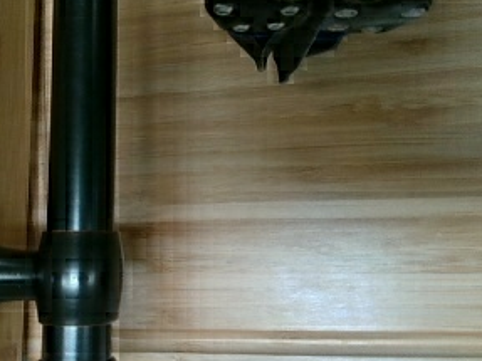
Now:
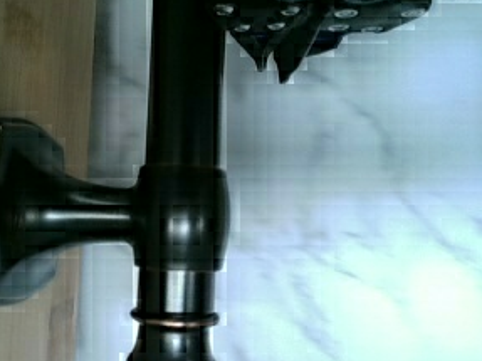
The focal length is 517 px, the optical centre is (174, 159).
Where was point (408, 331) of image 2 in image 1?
out of view
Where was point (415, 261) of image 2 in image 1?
out of view
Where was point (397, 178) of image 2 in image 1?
out of view
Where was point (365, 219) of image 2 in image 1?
out of view
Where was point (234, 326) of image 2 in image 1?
out of view
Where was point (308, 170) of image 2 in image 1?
out of view
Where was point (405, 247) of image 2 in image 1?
out of view
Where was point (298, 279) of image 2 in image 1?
out of view
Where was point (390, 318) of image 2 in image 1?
out of view
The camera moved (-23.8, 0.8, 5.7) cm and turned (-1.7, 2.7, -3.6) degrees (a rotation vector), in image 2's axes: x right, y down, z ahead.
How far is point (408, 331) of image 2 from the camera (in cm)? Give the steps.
Match in image 1: out of view, so can't triangulate
Depth: about 22.7 cm
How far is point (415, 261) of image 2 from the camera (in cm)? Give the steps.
Match in image 1: out of view, so can't triangulate
Depth: about 22.9 cm
